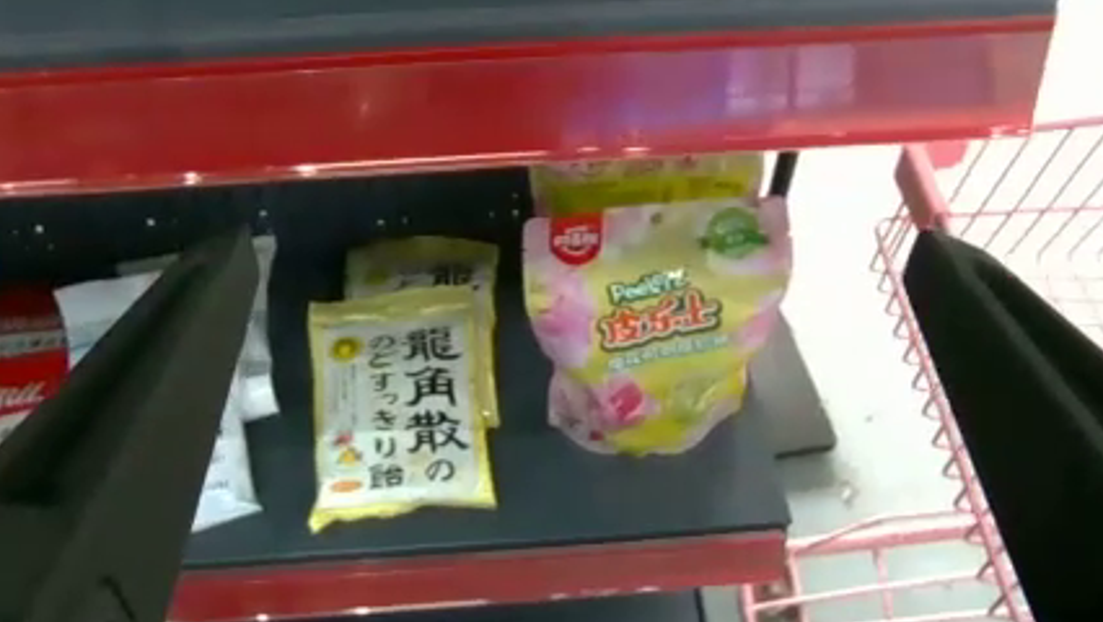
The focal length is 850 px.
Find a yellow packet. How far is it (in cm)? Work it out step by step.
Location: (402, 462)
Edge pixels: (316, 414), (476, 398)
Apparent size = √((476 - 316)² + (414 - 398)²) = 161 px
Physical size ≈ 12.2 cm
Depth = focal length × physical size / apparent size = 850 × 12.2 / 161 = 64.4 cm
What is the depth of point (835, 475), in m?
1.165
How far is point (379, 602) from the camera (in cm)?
61.1
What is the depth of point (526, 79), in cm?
27.5
